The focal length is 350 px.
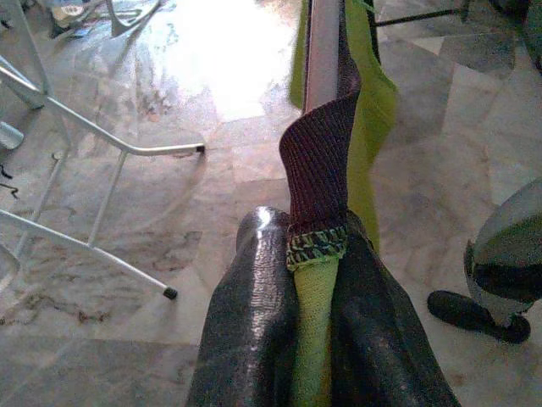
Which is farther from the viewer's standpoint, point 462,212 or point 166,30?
point 166,30

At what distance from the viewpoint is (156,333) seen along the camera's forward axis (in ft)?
2.795

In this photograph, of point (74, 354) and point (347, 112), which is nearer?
point (347, 112)

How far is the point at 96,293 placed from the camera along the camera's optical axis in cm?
93.1

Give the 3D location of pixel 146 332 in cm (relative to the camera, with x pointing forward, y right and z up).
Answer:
(85.7, -32.0, -32.3)

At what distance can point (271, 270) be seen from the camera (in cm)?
6.3

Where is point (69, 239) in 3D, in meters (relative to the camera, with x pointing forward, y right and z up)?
(0.816, -0.488, -0.087)

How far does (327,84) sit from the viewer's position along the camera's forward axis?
0.070 m

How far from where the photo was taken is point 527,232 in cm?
39.3

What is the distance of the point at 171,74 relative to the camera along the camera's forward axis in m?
1.380

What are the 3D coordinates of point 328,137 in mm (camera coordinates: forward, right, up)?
(62, 9, 12)

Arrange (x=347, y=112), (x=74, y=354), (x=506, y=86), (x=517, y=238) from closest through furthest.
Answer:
(x=347, y=112) → (x=517, y=238) → (x=74, y=354) → (x=506, y=86)

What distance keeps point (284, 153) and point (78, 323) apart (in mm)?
1029

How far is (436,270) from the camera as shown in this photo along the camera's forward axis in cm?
82.0

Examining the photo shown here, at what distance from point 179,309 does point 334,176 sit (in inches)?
35.09

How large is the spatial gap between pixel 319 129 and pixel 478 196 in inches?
38.61

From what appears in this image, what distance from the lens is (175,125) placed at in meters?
1.218

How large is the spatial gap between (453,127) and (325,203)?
3.635ft

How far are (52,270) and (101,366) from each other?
0.337m

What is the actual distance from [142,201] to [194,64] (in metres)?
0.648

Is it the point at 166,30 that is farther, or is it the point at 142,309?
the point at 166,30

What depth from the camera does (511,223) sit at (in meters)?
0.406

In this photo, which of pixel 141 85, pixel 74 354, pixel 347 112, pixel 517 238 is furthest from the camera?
pixel 141 85
